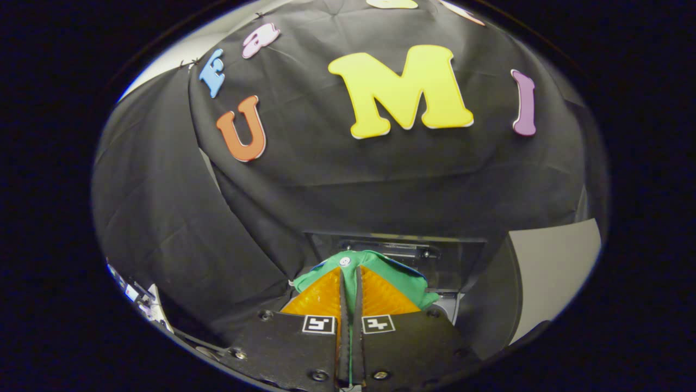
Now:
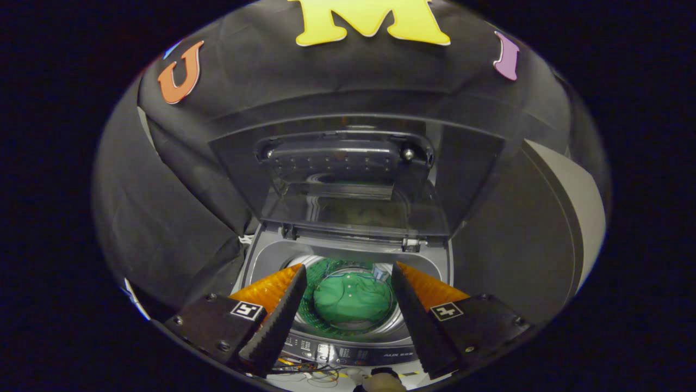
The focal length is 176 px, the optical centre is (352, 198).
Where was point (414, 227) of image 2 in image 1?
[435, 286]
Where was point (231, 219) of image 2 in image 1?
[285, 266]
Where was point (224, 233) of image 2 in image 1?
[276, 275]
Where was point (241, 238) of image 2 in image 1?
[290, 282]
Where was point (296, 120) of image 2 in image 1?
[368, 236]
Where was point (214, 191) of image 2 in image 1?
[273, 241]
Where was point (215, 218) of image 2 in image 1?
[270, 262]
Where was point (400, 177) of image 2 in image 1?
[423, 264]
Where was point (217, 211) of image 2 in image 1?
[273, 257]
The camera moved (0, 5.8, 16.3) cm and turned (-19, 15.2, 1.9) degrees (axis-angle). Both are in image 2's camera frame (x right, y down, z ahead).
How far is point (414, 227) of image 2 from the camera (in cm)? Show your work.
Same point in image 1: (435, 286)
Lens distortion: too large to triangulate
Depth by eye ≈ 25.6 cm
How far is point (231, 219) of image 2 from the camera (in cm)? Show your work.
Same point in image 1: (285, 266)
Lens distortion: too large to triangulate
Depth by eye ≈ 89.6 cm
